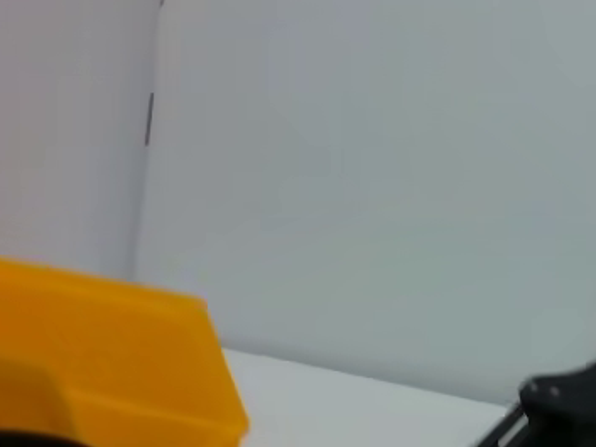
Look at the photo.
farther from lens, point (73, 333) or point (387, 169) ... point (387, 169)
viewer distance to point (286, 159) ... 84 cm
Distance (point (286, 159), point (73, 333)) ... 34 cm
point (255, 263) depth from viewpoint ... 86 cm
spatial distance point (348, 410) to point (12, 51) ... 33 cm
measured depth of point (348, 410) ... 75 cm
